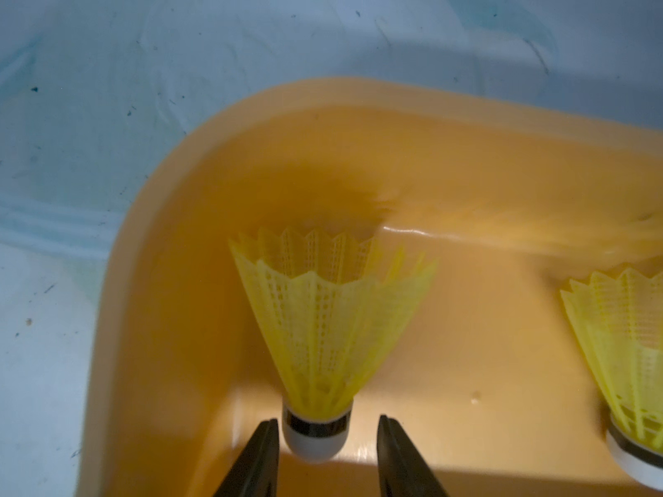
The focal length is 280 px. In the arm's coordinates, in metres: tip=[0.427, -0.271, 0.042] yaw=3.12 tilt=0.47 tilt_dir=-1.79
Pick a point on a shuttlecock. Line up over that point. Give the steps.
Shuttlecock: pixel (652, 326)
Where the gripper would land: (327, 423)
Gap right in the picture ~ 0.131 m
Gap up in the picture ~ 0.026 m
Picture right, in the arm's axes = (cos(yaw), sin(yaw)) = (cos(3.12), sin(3.12)) = (-1.000, 0.022)
Picture up, in the arm's axes = (-sin(yaw), cos(yaw)) = (-0.022, -1.000)
Move = gap right * picture right + gap up * picture up = 0.131 * (-1.000, 0.022) + 0.026 * (-0.022, -1.000) = (-0.132, -0.023) m
New position = tip + move = (0.427, -0.271) + (-0.132, -0.023) = (0.295, -0.294) m
Length of the move = sqrt((-0.132)**2 + (-0.023)**2) = 0.134 m
Lined up to begin with (within 0.02 m)? 0.134 >= 0.02, so no
